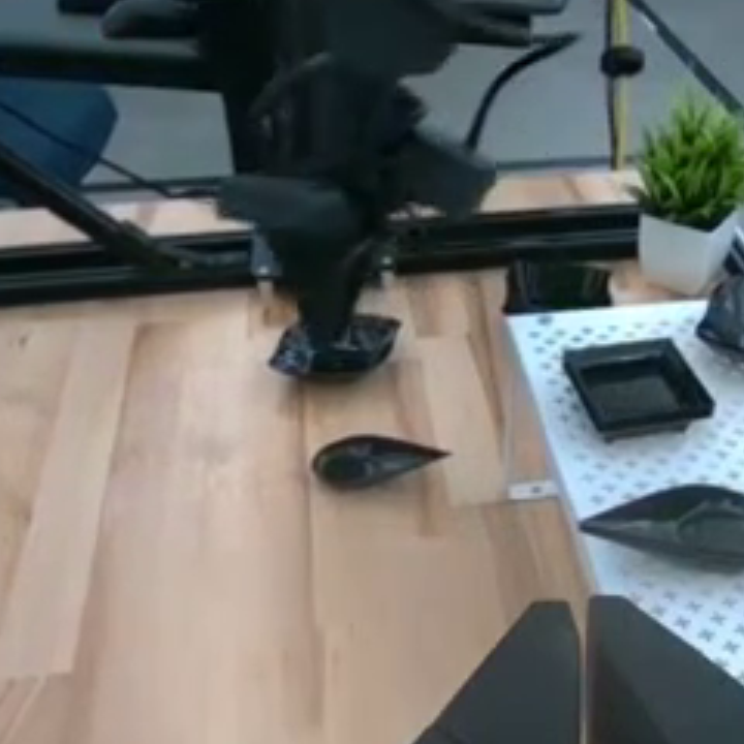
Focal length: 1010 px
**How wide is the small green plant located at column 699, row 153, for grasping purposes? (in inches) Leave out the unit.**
4.0

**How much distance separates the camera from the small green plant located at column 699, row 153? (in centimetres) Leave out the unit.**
81.0

